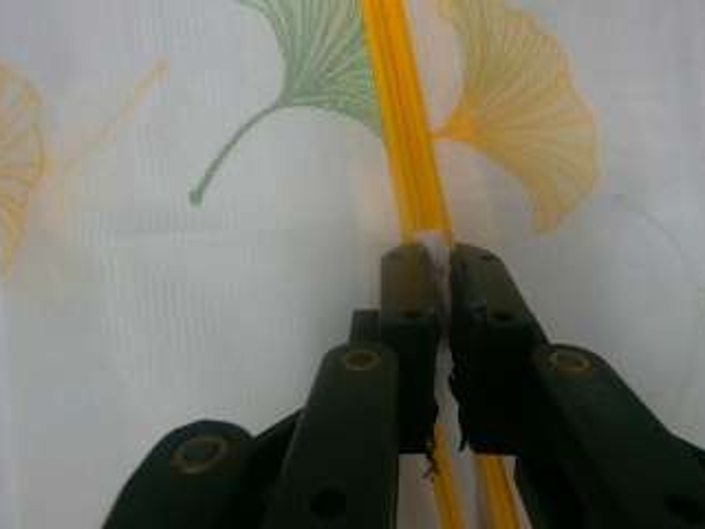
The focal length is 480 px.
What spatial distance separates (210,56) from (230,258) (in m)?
0.049

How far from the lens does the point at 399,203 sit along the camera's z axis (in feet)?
0.322

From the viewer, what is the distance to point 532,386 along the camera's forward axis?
6.9 cm

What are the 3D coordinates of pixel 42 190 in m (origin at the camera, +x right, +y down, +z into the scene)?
(-0.070, -0.017, 0.114)

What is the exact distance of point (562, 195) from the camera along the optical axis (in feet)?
0.382

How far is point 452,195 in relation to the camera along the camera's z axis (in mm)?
98

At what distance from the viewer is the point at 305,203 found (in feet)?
0.349

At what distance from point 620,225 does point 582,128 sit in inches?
1.05

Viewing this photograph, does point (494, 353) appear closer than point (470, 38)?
Yes

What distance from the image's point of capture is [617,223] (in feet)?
0.380

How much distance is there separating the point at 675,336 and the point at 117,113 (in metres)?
0.146

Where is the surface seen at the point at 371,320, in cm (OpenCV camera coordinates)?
(0.4, 1.0, 8.6)

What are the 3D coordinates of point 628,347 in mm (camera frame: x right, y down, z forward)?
(68, 20, 113)

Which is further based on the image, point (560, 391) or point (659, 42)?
point (659, 42)

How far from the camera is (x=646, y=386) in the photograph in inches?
4.42

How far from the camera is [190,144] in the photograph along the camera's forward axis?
0.116 metres

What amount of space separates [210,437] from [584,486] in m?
0.046

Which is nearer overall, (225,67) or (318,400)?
(318,400)

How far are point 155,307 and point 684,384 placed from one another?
5.07 inches

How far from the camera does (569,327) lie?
113 mm

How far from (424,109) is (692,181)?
0.073 m
